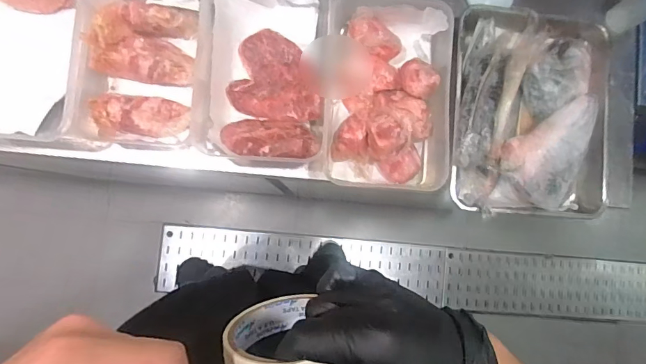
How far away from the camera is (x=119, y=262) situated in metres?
1.394

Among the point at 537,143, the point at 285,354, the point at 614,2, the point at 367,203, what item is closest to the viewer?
the point at 285,354

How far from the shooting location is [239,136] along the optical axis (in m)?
0.566

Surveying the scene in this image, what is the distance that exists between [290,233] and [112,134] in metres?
0.857

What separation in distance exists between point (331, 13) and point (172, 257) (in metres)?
1.056

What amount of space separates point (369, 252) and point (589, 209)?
88.5 cm

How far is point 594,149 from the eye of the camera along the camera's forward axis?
1.852ft

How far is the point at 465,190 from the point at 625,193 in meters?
0.284

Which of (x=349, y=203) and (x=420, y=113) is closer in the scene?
(x=420, y=113)

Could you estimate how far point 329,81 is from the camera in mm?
574

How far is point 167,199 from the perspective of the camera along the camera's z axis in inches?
54.84

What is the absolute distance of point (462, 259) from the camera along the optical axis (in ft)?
4.588

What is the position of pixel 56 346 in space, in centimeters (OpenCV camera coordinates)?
(-11.9, 7.4, 20.2)

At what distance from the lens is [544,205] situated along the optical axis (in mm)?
565

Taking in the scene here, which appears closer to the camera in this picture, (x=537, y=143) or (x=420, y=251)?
(x=537, y=143)

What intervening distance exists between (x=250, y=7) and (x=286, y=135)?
193 millimetres

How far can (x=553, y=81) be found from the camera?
556 millimetres

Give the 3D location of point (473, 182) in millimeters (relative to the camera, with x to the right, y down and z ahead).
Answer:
(204, 1, 542)

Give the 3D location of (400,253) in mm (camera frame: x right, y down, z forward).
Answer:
(268, 244, 1392)

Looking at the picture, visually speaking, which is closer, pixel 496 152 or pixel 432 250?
pixel 496 152

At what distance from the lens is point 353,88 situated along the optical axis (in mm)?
565

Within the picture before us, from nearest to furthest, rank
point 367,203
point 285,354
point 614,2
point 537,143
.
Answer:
1. point 285,354
2. point 537,143
3. point 614,2
4. point 367,203

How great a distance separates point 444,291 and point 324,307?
49.14 inches
